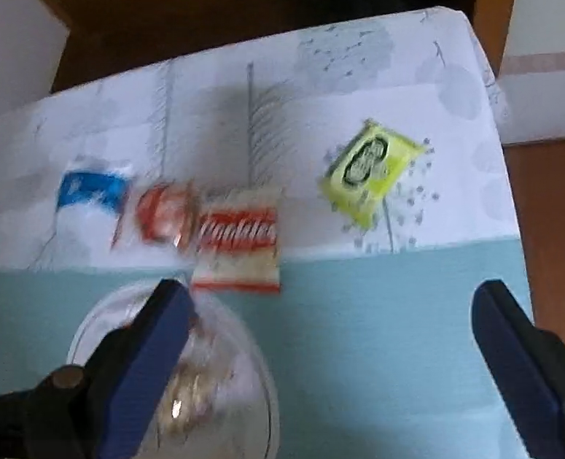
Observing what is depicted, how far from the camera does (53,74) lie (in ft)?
4.43

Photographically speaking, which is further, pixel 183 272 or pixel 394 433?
pixel 183 272

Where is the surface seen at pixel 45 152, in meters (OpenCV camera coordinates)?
(-0.264, -0.075, 0.440)

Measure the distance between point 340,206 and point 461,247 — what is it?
0.305ft

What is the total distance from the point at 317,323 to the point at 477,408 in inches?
5.01

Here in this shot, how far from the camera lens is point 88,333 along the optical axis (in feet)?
1.20

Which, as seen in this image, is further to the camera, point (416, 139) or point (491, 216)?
point (416, 139)

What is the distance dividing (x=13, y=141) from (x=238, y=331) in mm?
369

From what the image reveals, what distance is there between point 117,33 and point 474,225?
150.6 centimetres

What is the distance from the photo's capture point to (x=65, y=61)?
1.38 m

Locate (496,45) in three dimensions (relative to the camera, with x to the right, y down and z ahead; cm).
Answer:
(32.0, -27.0, 57.2)

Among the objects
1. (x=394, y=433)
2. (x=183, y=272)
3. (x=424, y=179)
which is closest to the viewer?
(x=394, y=433)

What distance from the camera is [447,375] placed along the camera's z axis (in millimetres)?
277

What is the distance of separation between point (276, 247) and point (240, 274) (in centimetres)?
3.3

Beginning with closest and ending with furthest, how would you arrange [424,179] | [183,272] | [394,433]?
[394,433]
[424,179]
[183,272]

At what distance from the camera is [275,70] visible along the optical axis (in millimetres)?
377

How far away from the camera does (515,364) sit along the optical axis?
8.6 cm

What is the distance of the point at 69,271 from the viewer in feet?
1.28

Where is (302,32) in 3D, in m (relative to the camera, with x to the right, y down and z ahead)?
(0.016, -0.180, 0.381)

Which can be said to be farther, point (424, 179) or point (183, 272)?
point (183, 272)

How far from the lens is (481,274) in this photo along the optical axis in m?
0.29

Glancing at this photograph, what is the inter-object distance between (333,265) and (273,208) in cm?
6.2

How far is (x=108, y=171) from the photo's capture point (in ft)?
1.32
